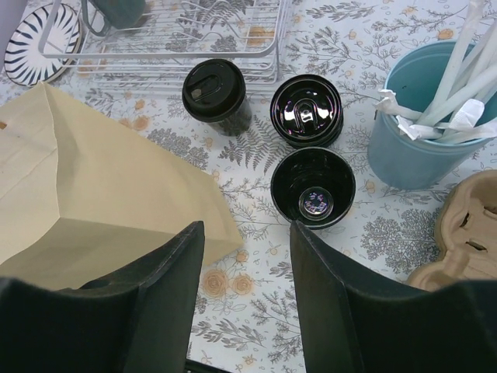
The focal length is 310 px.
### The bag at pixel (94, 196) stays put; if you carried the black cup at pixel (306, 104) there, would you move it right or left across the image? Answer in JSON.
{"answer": "left"}

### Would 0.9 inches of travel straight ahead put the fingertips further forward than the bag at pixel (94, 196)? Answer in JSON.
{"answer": false}

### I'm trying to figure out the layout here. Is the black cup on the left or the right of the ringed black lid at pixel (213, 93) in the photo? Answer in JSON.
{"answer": "right"}

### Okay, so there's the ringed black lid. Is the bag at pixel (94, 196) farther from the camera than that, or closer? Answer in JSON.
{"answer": "closer"}

